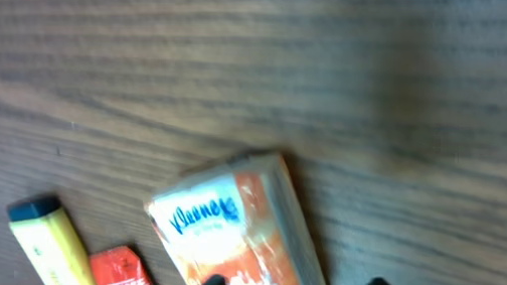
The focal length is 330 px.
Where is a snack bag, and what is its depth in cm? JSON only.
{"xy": [226, 216], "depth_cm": 10.7}
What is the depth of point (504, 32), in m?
0.096
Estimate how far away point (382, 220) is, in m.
0.127
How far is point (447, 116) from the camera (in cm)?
10.8
